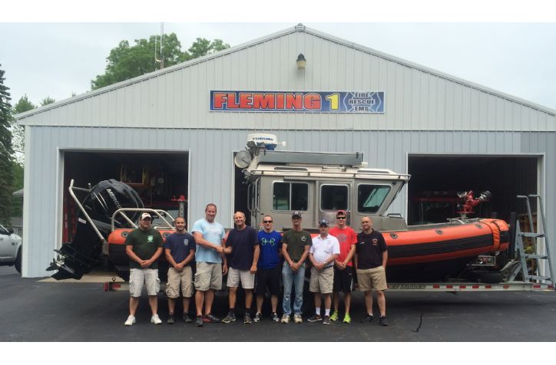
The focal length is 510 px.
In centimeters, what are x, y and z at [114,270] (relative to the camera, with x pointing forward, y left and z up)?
(862, 276, -148)

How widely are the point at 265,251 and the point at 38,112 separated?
914 centimetres

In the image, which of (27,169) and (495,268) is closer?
(495,268)

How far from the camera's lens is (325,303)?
792cm

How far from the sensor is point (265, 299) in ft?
32.1

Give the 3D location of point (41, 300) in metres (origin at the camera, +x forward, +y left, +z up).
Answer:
(10.17, 4.69, -2.34)

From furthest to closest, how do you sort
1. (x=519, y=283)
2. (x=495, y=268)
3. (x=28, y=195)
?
(x=28, y=195)
(x=495, y=268)
(x=519, y=283)

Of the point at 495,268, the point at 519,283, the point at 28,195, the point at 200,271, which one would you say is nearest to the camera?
the point at 200,271

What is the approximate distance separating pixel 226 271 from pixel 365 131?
23.8ft

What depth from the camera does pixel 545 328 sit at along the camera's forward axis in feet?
25.4

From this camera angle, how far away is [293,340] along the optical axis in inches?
266

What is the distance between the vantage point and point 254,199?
9.21 metres

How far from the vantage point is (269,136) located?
9766mm

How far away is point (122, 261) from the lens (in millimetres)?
8312

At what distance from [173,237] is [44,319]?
2.58 meters

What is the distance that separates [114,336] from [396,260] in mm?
4587

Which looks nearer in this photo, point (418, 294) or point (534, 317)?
point (534, 317)

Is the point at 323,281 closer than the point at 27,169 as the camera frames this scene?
Yes

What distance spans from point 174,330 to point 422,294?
6.00 m

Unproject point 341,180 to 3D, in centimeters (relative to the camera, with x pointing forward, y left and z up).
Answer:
(888, -110, 3)

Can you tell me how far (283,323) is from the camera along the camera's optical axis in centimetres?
784

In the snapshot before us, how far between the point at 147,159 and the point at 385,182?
418 inches

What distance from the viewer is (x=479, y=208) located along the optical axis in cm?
2014
